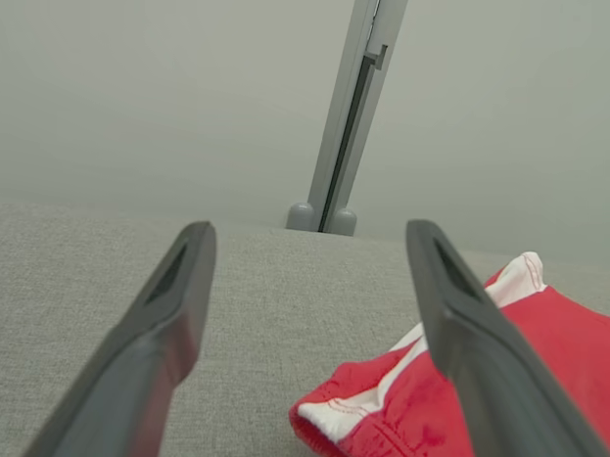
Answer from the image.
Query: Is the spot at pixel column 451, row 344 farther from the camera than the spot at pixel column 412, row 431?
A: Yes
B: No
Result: B
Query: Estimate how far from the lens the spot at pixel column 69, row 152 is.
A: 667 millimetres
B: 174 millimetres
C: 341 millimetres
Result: A
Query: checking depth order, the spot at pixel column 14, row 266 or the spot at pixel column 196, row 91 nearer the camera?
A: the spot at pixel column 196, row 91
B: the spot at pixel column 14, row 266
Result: B
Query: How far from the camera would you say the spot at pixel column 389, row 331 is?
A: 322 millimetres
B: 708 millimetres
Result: A
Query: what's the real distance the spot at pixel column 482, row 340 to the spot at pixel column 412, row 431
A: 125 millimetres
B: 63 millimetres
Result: A
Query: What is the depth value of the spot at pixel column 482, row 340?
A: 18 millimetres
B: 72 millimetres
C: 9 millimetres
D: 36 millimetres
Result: B
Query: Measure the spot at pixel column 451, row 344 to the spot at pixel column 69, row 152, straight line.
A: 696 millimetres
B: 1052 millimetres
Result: A
